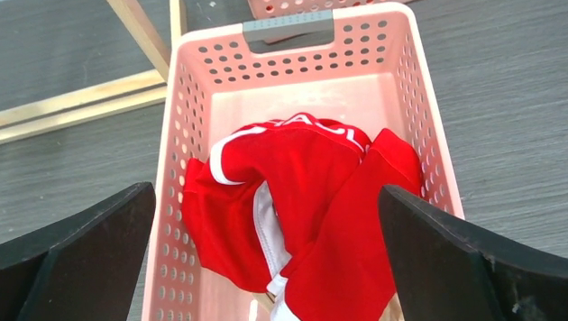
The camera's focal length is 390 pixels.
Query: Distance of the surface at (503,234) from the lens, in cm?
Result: It's roughly 31.9 centimetres from the lens.
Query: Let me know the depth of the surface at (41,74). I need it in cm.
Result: It's about 47.6 centimetres away.
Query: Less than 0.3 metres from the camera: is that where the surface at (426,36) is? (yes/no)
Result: No.
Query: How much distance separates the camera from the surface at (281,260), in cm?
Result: I'd estimate 27.4 centimetres.
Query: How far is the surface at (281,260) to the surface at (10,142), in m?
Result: Straight line: 0.366 metres.
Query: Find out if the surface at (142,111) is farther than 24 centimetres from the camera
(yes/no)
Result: Yes.
